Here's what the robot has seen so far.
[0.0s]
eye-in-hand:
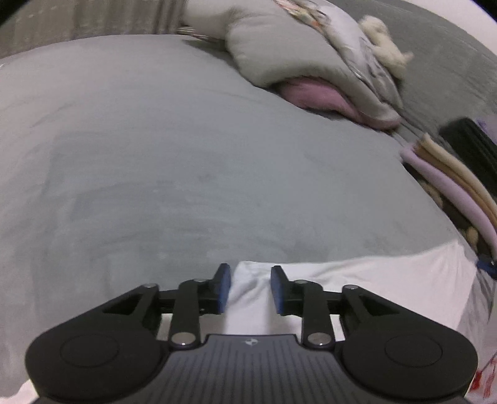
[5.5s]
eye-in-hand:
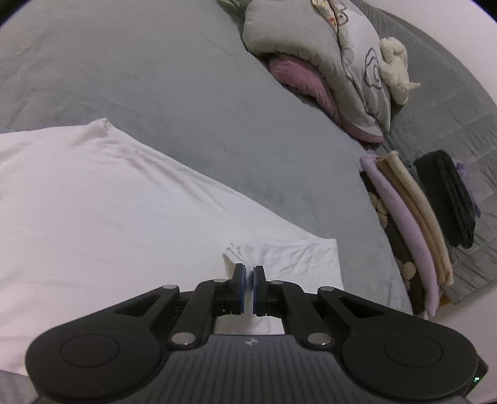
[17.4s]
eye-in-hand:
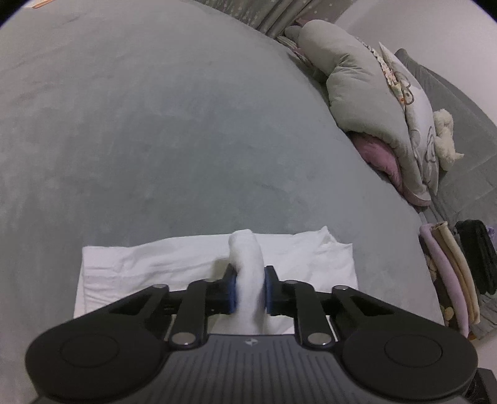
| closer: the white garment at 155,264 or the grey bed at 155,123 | The white garment. |
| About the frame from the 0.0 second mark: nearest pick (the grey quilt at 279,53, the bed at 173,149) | The bed. |
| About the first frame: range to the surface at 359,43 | 49 centimetres. |
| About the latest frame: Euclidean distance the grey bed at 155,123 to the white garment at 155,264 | 16 centimetres. |
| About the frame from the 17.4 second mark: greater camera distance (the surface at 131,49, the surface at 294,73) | The surface at 294,73. |
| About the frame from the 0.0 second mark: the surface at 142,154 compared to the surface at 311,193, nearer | The surface at 142,154. |
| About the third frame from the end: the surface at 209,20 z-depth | 61 centimetres. |
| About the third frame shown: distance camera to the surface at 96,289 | 11 centimetres. |
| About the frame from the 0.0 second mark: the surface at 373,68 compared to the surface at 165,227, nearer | The surface at 165,227. |
